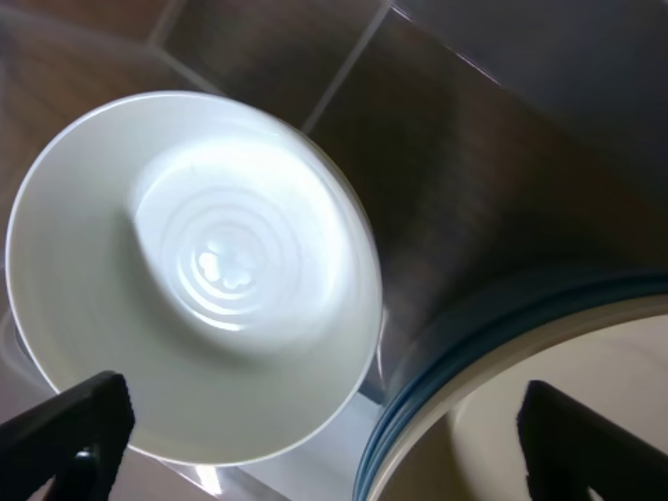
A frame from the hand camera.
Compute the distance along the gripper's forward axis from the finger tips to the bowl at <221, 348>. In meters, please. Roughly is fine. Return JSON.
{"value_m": 0.08}
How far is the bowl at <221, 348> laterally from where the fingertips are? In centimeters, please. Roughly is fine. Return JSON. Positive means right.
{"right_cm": -4}
